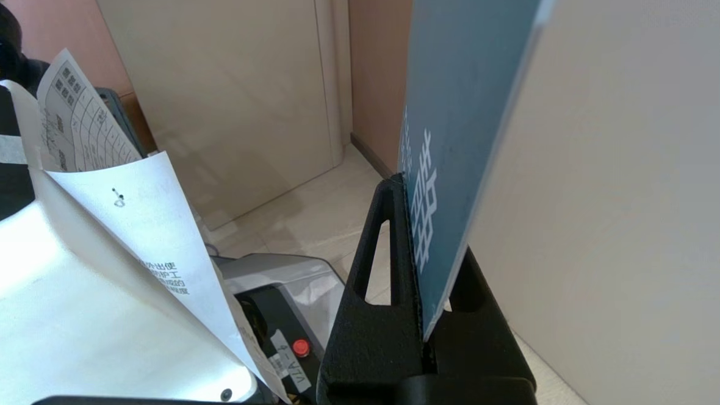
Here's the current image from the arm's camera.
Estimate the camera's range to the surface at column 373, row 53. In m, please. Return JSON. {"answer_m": 0.905}
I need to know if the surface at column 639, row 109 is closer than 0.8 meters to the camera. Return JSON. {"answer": true}
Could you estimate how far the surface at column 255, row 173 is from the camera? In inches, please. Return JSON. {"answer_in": 40.6}
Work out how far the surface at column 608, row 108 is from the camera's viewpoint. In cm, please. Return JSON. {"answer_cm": 43.3}
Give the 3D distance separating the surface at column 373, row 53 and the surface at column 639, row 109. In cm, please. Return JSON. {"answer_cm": 61.5}
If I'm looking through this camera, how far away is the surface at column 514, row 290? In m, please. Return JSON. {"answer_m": 0.800}
